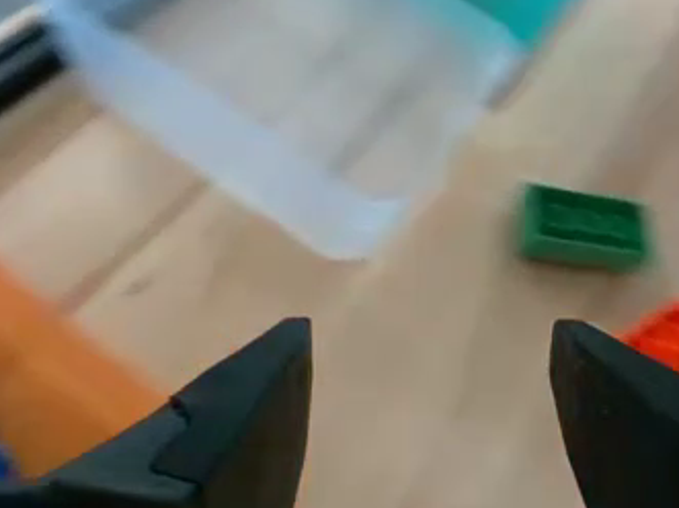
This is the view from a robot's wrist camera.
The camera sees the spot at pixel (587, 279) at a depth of 12.8 inches.
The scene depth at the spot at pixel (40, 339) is 10.4 inches.
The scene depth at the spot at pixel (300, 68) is 13.9 inches.
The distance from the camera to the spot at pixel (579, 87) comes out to 15.2 inches.
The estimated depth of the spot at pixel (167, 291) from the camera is 11.3 inches.
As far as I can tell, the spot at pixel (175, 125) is 11.5 inches from the camera.
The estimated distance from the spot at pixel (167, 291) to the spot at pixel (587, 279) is 7.9 inches.
